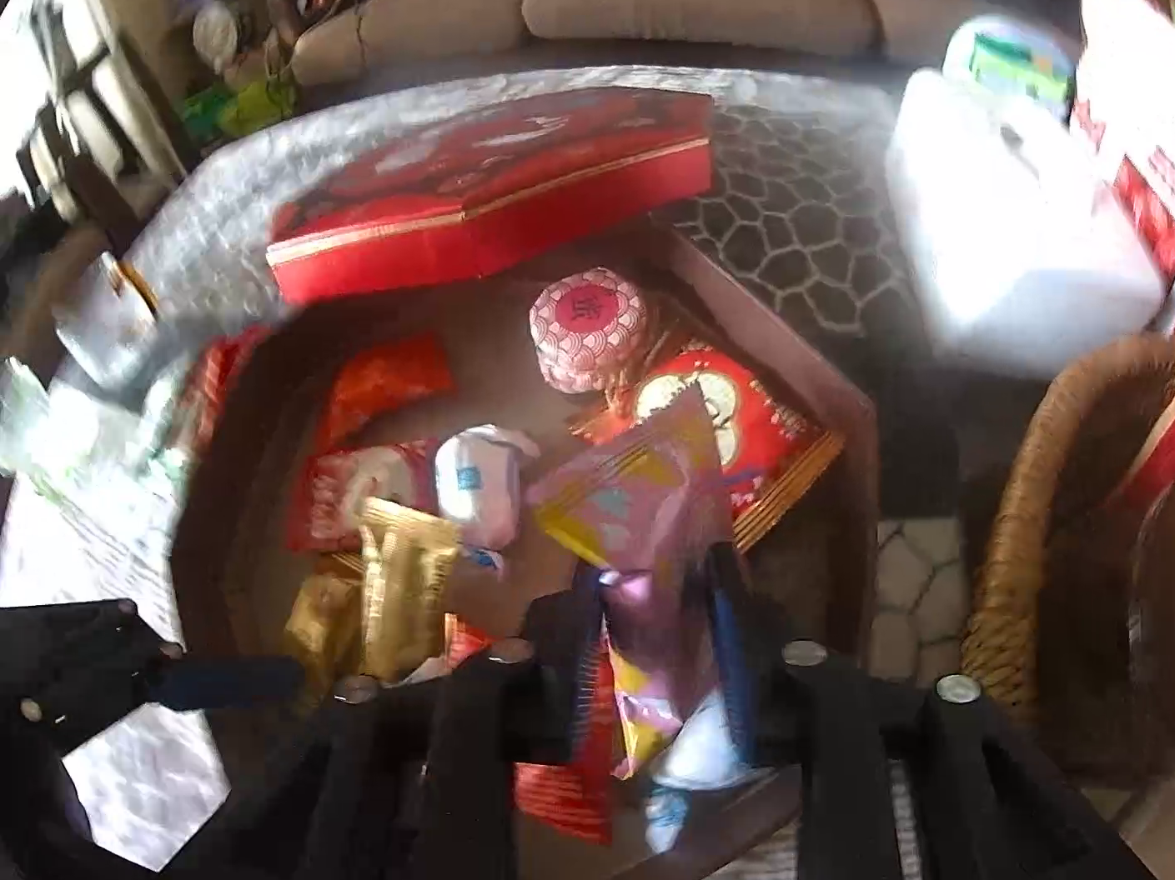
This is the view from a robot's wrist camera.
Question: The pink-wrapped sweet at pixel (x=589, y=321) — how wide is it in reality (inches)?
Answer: I'd estimate 1.7 in.

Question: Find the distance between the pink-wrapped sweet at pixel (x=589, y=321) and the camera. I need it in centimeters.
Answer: I'd estimate 18.6 cm.

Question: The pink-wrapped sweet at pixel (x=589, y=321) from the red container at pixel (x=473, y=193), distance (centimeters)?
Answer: Roughly 6.3 cm.

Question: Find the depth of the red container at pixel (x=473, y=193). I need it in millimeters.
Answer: It's 154 mm away.

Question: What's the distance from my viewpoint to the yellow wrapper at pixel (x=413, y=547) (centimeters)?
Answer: Around 16.3 cm.

